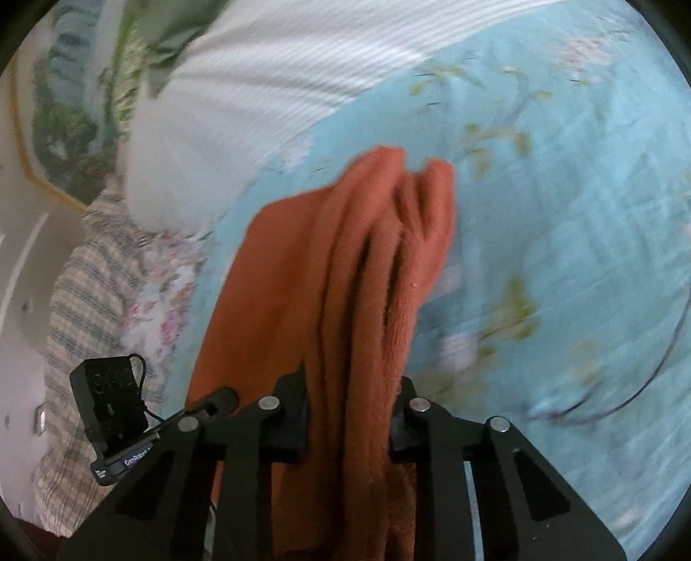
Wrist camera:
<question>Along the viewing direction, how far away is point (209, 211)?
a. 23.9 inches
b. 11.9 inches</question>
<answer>a. 23.9 inches</answer>
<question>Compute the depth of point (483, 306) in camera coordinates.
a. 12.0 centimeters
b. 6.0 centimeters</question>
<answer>a. 12.0 centimeters</answer>
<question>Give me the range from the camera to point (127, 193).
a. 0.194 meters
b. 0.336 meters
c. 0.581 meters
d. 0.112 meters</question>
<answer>c. 0.581 meters</answer>
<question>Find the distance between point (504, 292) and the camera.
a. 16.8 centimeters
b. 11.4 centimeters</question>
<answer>b. 11.4 centimeters</answer>
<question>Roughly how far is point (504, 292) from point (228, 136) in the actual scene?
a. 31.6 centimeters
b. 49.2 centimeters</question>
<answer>b. 49.2 centimeters</answer>
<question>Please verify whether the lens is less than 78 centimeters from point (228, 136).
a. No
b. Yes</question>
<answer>b. Yes</answer>
